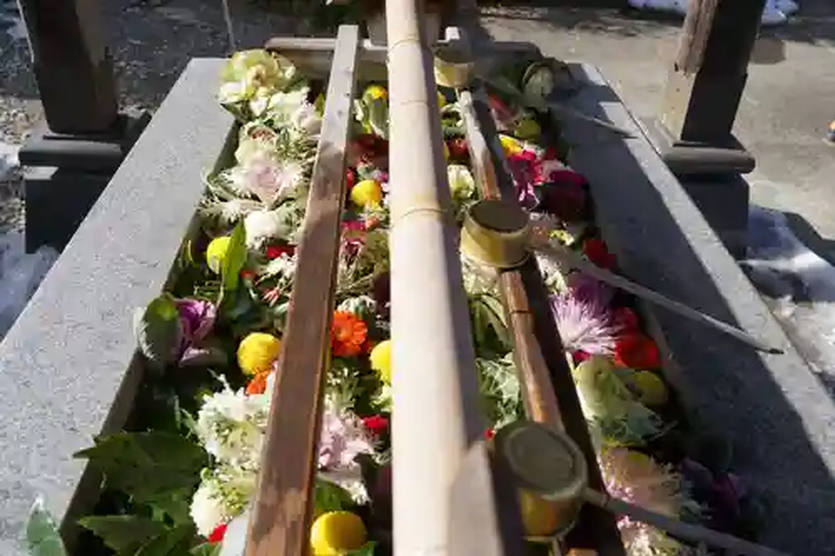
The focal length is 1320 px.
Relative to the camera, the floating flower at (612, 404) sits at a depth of 150 centimeters.
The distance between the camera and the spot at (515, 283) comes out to 150 centimeters.
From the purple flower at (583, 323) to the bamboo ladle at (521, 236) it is 27 centimeters.
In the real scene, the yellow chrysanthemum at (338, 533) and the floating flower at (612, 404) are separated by 36 centimeters, point to point.
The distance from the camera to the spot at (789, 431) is 154 centimeters.
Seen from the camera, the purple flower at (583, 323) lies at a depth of 164 centimeters.
